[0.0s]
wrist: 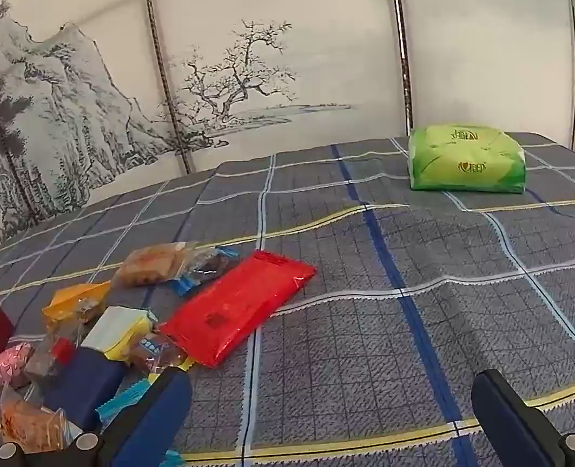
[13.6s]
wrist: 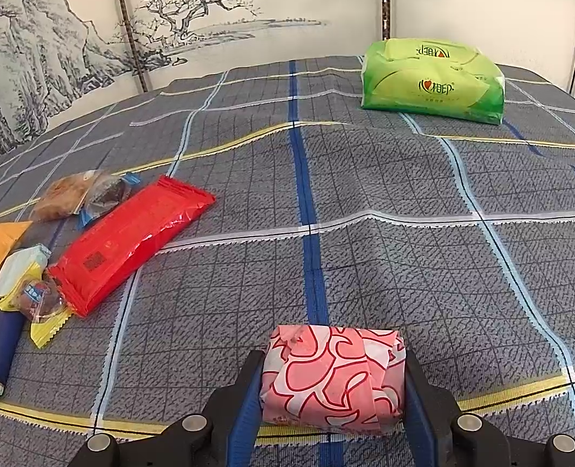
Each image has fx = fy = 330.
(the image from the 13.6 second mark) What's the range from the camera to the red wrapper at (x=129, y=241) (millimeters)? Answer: 184 millimetres
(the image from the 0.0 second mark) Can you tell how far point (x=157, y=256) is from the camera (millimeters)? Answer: 290 millimetres
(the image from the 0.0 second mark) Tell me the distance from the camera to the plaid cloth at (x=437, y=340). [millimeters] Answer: 174 millimetres
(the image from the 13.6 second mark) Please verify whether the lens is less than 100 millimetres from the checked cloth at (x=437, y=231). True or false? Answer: false
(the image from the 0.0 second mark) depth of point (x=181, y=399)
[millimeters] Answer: 94 millimetres
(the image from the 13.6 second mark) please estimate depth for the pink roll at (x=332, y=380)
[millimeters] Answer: 96 millimetres
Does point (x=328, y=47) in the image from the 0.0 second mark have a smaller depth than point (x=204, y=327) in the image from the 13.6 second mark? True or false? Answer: false
